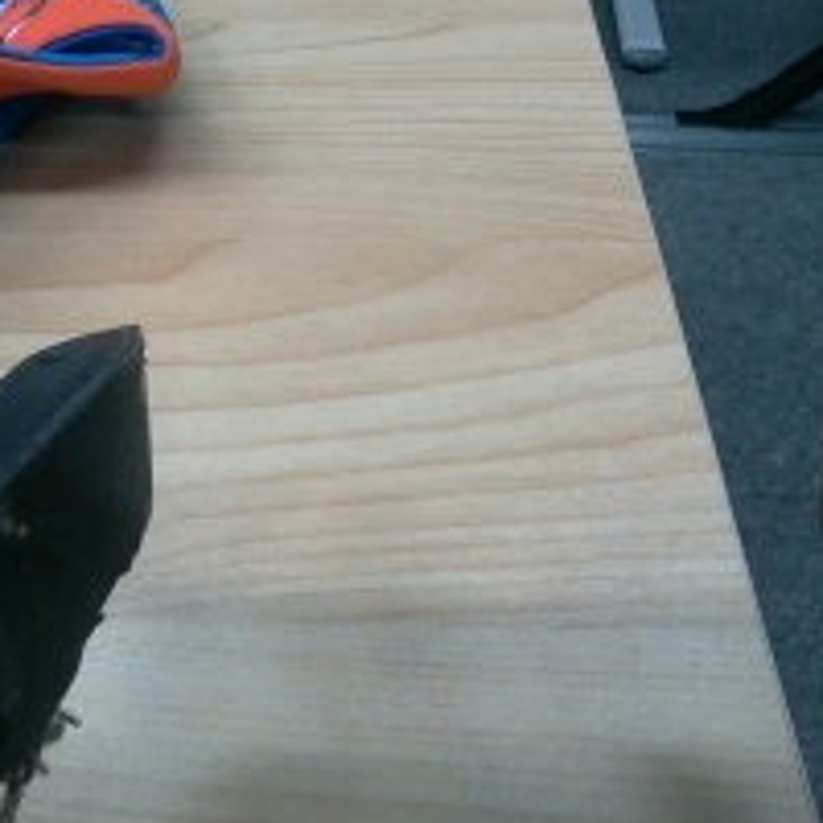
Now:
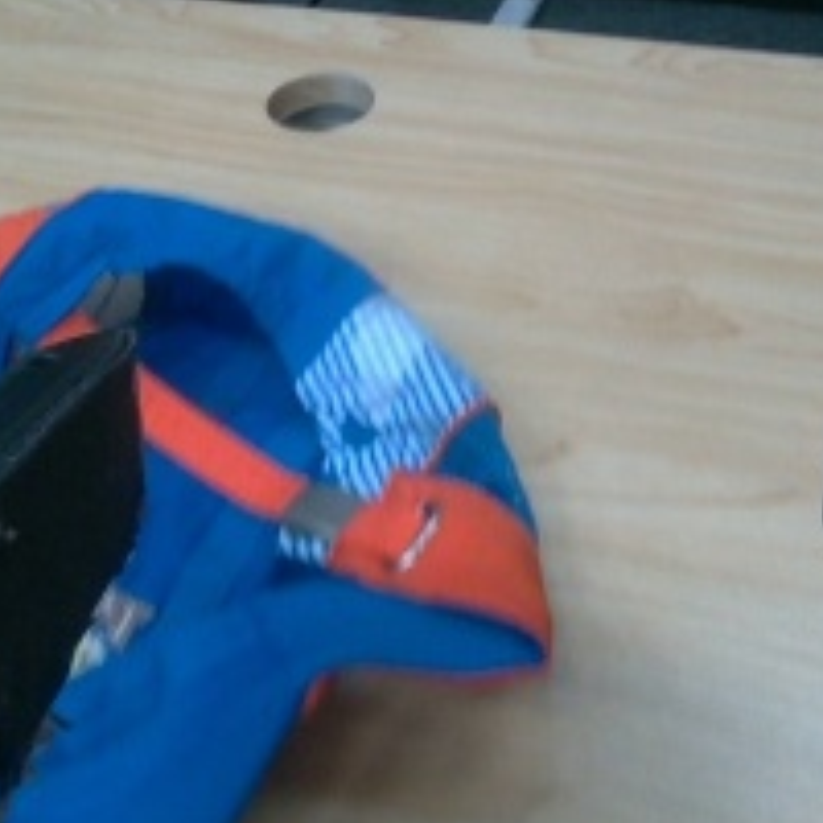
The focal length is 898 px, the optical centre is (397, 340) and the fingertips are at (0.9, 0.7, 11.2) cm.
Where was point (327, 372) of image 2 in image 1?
out of view
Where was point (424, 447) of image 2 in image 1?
out of view
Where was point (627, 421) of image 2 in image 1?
[283, 4]
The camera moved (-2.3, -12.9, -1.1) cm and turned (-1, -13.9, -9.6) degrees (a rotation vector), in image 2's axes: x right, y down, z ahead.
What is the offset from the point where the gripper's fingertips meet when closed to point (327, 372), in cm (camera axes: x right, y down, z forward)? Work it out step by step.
In image 1: out of view, so can't triangulate
Depth by eye ≈ 25.1 cm
Right of the camera = (x - centre x) × depth / focal length = (327 - 397) × 25.1 / 898 = -2.0 cm
Down from the camera = (y - centre y) × depth / focal length = (372 - 340) × 25.1 / 898 = 0.9 cm
From the fingertips = (right, down, depth) - fingertips = (-2.0, 0.9, 25.1) - (0.9, 0.7, 11.2) = (-2.9, 0.2, 13.9) cm
Would the fingertips close on that exact spot? no
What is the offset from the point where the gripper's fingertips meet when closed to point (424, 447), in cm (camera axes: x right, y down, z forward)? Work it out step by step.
In image 1: out of view, so can't triangulate
Depth by eye ≈ 24.1 cm
Right of the camera = (x - centre x) × depth / focal length = (424 - 397) × 24.1 / 898 = 0.7 cm
Down from the camera = (y - centre y) × depth / focal length = (447 - 340) × 24.1 / 898 = 2.9 cm
From the fingertips = (right, down, depth) - fingertips = (0.7, 2.9, 24.1) - (0.9, 0.7, 11.2) = (-0.2, 2.2, 12.9) cm
Would the fingertips close on that exact spot? no
